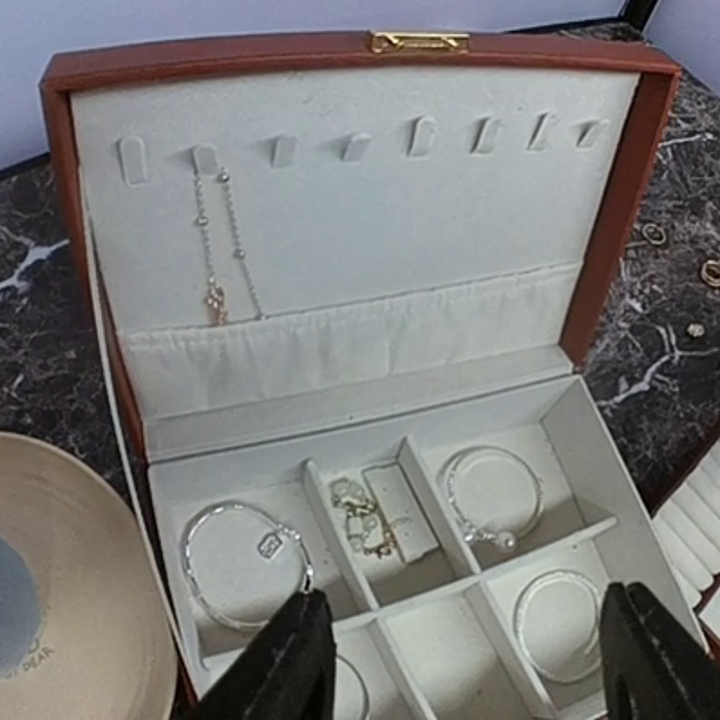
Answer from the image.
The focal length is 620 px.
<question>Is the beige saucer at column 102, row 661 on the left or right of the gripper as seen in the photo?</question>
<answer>left</answer>
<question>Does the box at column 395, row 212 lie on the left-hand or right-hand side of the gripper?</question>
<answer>left</answer>
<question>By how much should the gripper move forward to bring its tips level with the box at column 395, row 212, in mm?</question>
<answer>approx. 170 millimetres</answer>
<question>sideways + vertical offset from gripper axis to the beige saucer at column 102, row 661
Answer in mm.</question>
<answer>left 169 millimetres; down 164 millimetres</answer>
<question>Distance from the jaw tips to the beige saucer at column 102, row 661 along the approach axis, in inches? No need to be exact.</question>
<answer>approx. 3 inches</answer>
